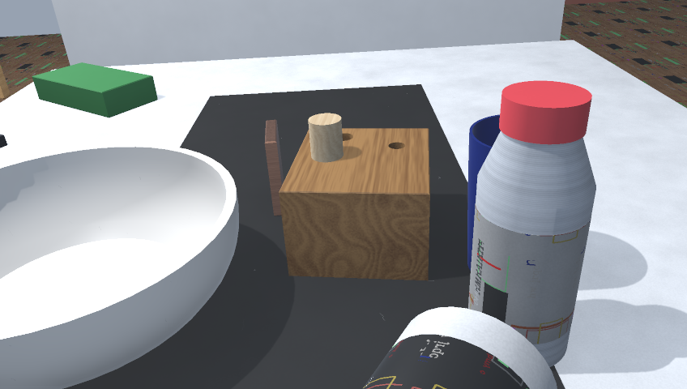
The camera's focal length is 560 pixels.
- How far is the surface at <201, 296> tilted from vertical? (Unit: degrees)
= 20
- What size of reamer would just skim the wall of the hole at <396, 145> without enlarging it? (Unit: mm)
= 10
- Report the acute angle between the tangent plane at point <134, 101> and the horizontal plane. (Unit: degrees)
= 90
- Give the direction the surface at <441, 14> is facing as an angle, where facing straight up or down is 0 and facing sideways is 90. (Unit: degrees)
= 90
